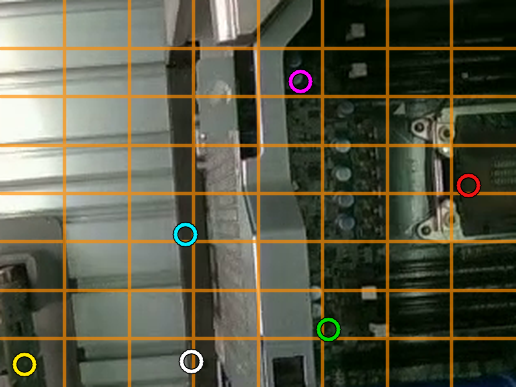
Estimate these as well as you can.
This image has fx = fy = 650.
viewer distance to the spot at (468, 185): 37.3 centimeters
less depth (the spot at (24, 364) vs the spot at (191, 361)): The spot at (24, 364)
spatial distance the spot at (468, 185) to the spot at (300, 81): 10.8 centimeters
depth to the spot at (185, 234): 35.0 centimeters
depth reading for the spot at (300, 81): 35.6 centimeters
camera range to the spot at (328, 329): 35.9 centimeters
